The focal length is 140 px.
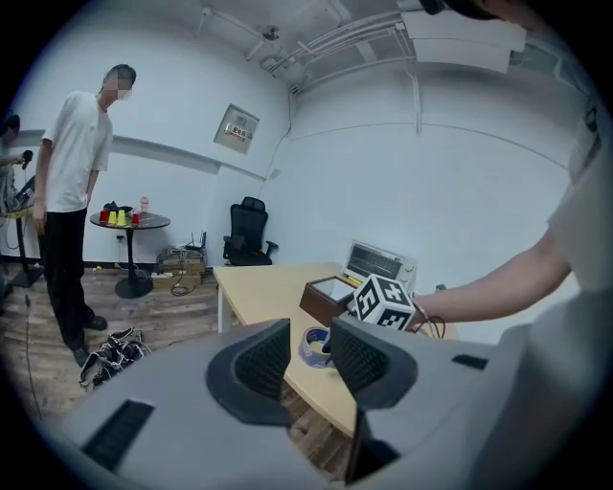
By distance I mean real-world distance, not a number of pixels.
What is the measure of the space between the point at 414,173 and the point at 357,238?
0.680 m

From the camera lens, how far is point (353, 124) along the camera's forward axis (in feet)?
3.903

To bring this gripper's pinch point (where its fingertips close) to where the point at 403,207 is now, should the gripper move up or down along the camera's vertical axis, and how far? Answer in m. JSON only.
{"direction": "up", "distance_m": 0.334}

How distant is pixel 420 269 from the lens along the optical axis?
0.845m

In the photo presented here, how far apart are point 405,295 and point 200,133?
212.6 centimetres

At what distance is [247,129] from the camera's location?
4.917ft

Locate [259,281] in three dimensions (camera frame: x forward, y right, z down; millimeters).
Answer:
(578, -204, 154)

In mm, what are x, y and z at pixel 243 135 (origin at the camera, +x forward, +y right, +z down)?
(1501, -820, -1410)

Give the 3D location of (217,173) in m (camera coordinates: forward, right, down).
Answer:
(1.519, -1.115, -0.890)

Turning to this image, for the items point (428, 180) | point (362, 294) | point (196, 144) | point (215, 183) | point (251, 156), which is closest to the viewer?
point (362, 294)

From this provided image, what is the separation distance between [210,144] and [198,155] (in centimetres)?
18.8

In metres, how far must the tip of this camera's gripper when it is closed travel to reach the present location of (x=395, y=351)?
0.064

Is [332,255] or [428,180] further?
[332,255]

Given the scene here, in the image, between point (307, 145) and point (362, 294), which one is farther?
point (307, 145)

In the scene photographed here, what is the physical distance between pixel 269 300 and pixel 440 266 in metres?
1.060

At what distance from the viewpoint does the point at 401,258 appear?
71.4cm

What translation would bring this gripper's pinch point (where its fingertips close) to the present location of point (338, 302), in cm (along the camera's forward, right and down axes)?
(29.1, 8.2, 11.6)

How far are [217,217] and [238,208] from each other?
313 millimetres

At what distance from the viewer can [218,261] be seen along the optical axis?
1.834 metres

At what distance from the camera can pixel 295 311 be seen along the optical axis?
1.484 feet

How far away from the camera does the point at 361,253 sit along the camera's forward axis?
0.876 metres

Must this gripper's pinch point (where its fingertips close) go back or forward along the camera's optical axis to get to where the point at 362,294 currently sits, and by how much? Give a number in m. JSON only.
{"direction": "forward", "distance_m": 0.117}

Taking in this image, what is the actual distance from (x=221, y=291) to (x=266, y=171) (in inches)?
71.95

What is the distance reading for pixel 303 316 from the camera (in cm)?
43.7

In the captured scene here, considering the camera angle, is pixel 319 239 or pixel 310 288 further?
pixel 319 239

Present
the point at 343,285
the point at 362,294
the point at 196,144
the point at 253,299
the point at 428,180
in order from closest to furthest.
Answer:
the point at 362,294, the point at 253,299, the point at 343,285, the point at 428,180, the point at 196,144

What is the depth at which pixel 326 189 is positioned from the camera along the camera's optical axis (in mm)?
1377
